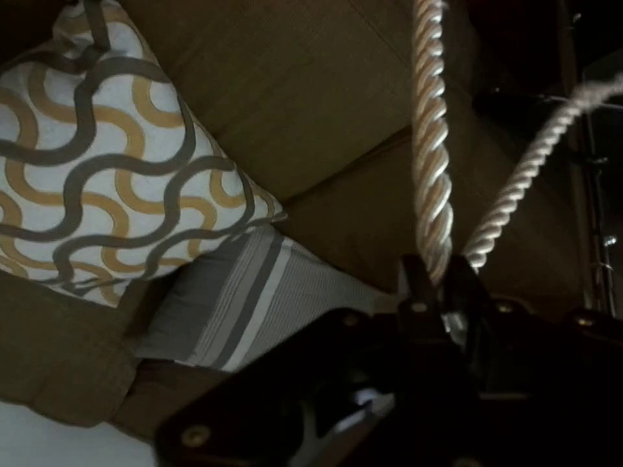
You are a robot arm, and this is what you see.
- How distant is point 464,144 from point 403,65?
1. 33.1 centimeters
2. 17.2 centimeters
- 2
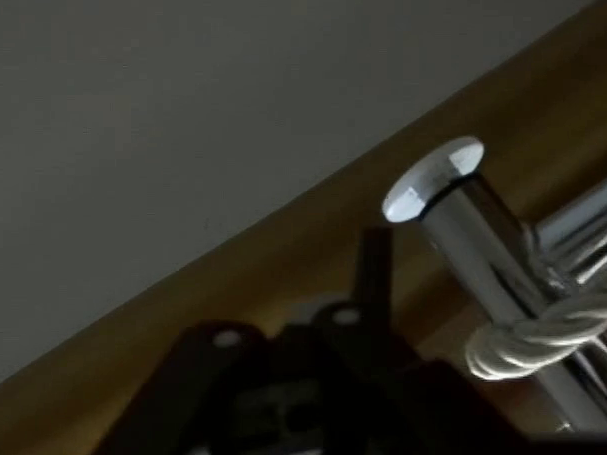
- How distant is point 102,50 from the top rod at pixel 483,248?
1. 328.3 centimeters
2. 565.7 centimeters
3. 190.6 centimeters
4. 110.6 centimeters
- 4
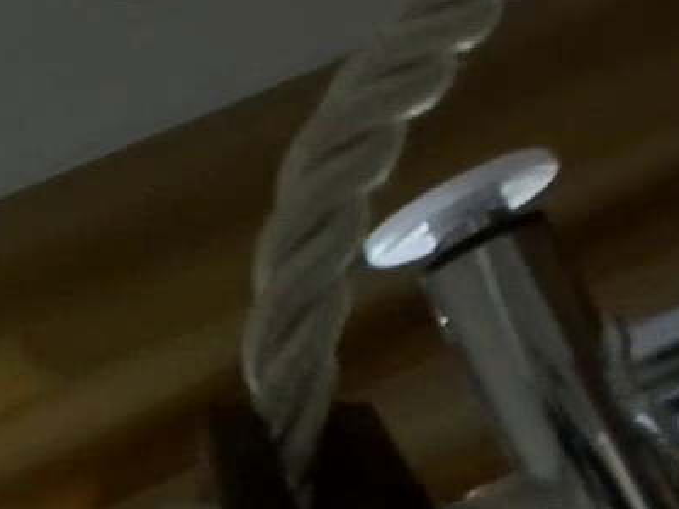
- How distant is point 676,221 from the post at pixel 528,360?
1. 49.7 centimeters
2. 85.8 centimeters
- 2
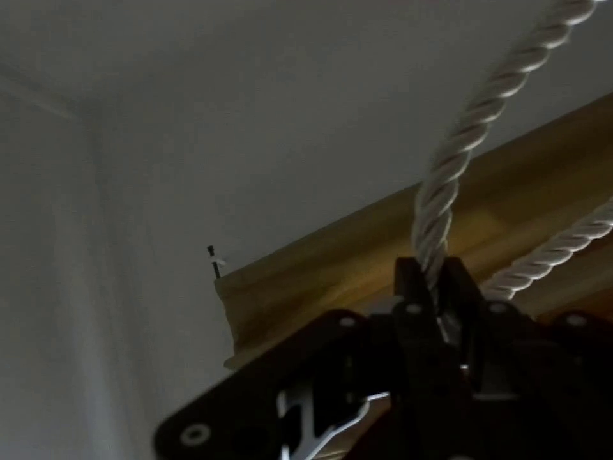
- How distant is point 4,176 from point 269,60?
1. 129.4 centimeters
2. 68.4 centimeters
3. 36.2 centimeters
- 2
